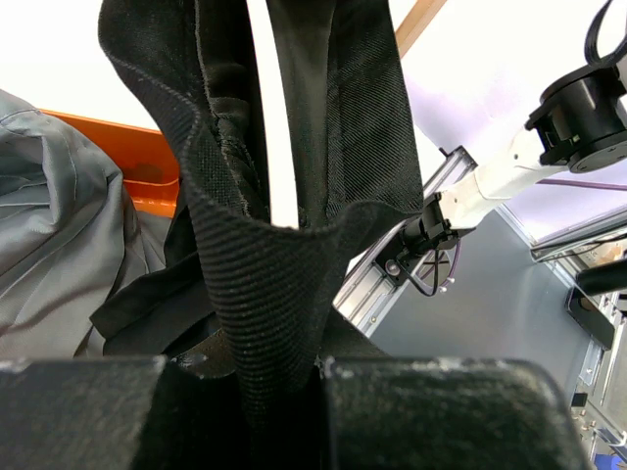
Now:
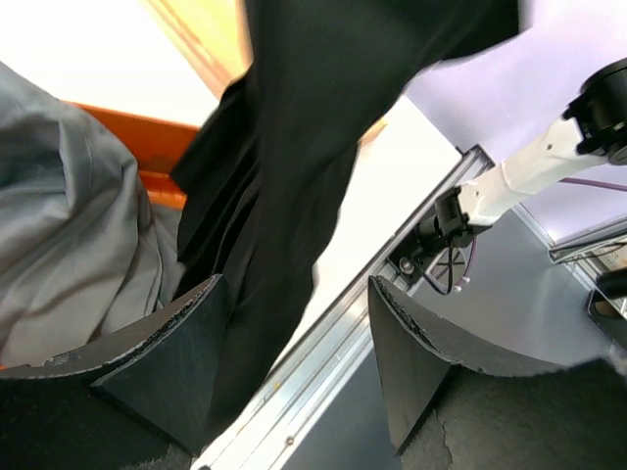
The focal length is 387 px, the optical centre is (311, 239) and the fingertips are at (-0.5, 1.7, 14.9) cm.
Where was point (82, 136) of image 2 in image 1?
[66, 150]
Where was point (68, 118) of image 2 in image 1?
[51, 134]
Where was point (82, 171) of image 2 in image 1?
[67, 185]
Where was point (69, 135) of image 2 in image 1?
[52, 150]
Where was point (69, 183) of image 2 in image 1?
[53, 197]
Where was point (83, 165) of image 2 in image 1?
[68, 179]
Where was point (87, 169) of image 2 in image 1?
[72, 183]
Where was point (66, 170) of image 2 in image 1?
[49, 185]
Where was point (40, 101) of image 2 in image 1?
[22, 117]
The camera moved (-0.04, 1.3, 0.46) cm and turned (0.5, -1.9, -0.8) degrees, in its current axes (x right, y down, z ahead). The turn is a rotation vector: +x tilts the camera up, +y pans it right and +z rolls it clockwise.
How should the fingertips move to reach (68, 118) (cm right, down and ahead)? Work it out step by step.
Same point in image 1: (51, 134)
Lens distortion: small
Without the rotation = (51, 134) rotated by (-0.5, 1.9, 0.8) degrees = (71, 136)
Shift in y = 136 - 118 = 18 px
Pixels from centre = 136 - 239 = -103 px
Depth = (focal length · move down - pixels from centre · move ahead) / shift = (387 · 1.3 - (-103) · 0.46) / 18 = (503.1 - (-47.38)) / 18 = 550.48 / 18 = 30.6 cm
Right of the camera ≈ -19.6 cm
Down from the camera ≈ -9.7 cm
Offset = (right, down, depth) - fingertips = (-19.6, -9.7, 30.6) - (-0.5, 1.7, 14.9) = (-19.1, -11.4, 15.7) cm
Between the fingers? no
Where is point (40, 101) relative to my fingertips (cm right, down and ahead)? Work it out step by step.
Same point in image 1: (22, 117)
Lens distortion: small
Without the rotation = (22, 117) rotated by (-0.5, 1.9, 0.8) degrees = (44, 120)
Shift in y = 120 - 101 = 19 px
Pixels from centre = 120 - 239 = -119 px
Depth = (focal length · move down - pixels from centre · move ahead) / shift = (387 · 1.3 - (-119) · 0.46) / 19 = (503.1 - (-54.74)) / 19 = 557.84 / 19 = 29.4 cm
Right of the camera ≈ -20.9 cm
Down from the camera ≈ -10.7 cm
Offset = (right, down, depth) - fingertips = (-20.9, -10.7, 29.4) - (-0.5, 1.7, 14.9) = (-20.4, -12.4, 14.5) cm
Between the fingers? no
